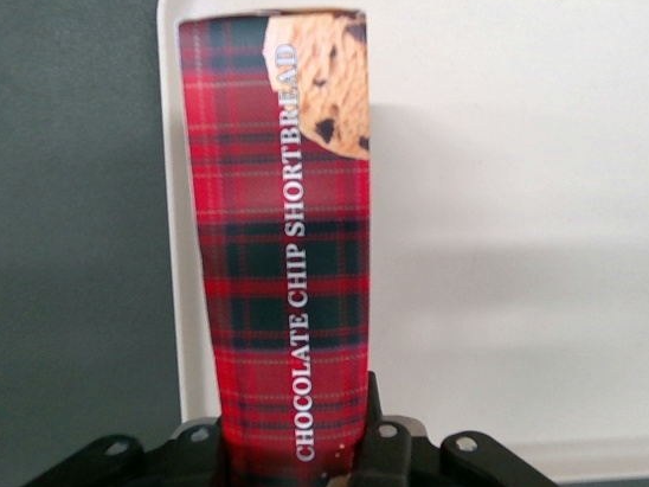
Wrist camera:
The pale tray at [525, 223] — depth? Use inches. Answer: The pale tray at [525, 223] sits about 9.3 inches away.
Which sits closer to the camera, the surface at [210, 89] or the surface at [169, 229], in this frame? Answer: The nearer one is the surface at [210, 89].
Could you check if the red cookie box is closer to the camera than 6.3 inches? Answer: yes
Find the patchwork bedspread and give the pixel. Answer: I'd need a view that shows the patchwork bedspread, and this one doesn't.
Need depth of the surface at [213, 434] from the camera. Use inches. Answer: It's roughly 4.6 inches from the lens.
